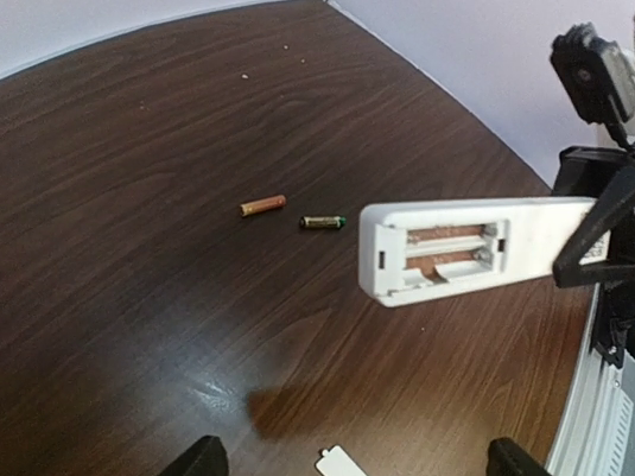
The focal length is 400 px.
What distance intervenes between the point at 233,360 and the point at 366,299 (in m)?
0.130

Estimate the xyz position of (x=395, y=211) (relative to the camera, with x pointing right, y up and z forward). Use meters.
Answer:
(0.027, 0.009, 0.135)

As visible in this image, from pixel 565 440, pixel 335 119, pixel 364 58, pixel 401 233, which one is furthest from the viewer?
pixel 364 58

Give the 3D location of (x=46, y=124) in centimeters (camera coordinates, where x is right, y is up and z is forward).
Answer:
(-27.1, 11.4, 32.8)

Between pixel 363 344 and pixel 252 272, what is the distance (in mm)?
109

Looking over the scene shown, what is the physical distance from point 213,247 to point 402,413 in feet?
0.676

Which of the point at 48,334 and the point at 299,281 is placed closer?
the point at 48,334

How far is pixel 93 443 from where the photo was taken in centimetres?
21.1

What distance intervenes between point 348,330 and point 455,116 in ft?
1.414

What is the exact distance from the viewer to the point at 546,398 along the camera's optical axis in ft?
1.156

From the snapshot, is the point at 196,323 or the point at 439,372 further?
the point at 439,372

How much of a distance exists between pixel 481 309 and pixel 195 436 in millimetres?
302

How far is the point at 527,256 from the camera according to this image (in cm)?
16.1

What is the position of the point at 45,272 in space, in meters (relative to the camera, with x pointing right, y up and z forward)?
(-0.209, -0.024, 0.259)

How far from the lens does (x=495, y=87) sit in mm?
625

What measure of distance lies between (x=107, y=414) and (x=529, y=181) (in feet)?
2.091

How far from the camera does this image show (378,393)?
11.81 inches

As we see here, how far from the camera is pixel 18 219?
0.889 ft

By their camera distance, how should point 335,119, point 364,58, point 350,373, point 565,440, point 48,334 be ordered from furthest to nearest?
point 364,58
point 335,119
point 565,440
point 350,373
point 48,334

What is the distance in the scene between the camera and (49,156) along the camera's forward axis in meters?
0.312

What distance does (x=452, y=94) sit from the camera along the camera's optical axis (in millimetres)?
685

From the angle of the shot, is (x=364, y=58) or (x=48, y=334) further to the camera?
(x=364, y=58)

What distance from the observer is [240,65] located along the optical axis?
18.67 inches
